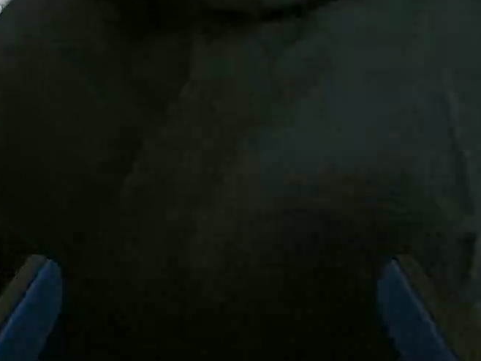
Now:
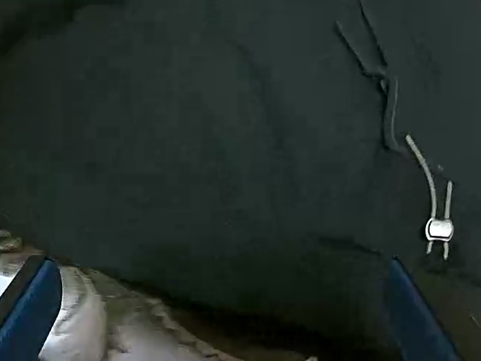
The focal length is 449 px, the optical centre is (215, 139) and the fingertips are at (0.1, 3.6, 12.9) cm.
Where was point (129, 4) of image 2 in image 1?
[182, 76]
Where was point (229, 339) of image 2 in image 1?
out of view
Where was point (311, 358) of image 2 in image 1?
out of view
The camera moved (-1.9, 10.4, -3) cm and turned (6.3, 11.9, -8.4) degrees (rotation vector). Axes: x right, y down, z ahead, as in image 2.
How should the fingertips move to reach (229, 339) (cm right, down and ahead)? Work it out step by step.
Match in image 1: out of view, so can't triangulate
Estimated depth ≈ 17.2 cm
Right of the camera ≈ 0.6 cm
Down from the camera ≈ 8.2 cm
From the fingertips = (right, down, depth) − fingertips = (0.6, 8.2, 17.2) − (0.1, 3.6, 12.9) = (0.5, 4.6, 4.3) cm
Between the fingers? no
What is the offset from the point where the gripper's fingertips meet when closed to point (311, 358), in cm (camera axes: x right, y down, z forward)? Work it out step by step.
Match in image 1: out of view, so can't triangulate
Estimated depth ≈ 16.5 cm
Right of the camera ≈ 3.9 cm
Down from the camera ≈ 9.0 cm
From the fingertips = (right, down, depth) − fingertips = (3.9, 9.0, 16.5) − (0.1, 3.6, 12.9) = (3.8, 5.4, 3.6) cm
Between the fingers? no
